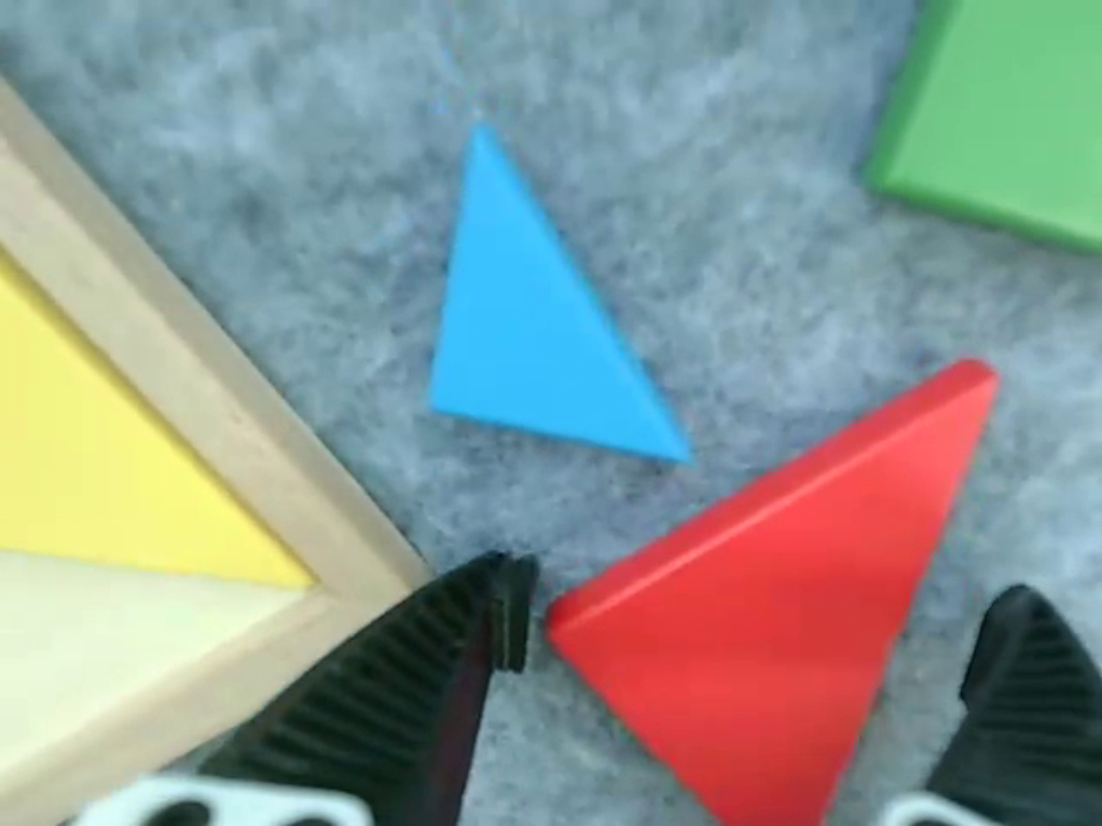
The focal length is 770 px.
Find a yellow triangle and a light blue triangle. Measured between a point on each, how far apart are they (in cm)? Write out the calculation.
Yellow triangle: pixel (100, 482), depth ≈ 10.1 cm
Light blue triangle: pixel (534, 357), depth ≈ 9.4 cm
Gap in the image plane ≈ 5.9 cm
Depth gap = 10.1 − 9.4 = 0.7 cm
Straight-line distance = √(gap in the image plane² + depth gap²) = √(5.9² + 0.7²) = 5.9 cm
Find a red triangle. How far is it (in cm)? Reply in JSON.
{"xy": [736, 641], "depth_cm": 11.1}
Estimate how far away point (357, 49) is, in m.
0.087
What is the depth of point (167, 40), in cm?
8.8
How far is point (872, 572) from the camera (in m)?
0.106
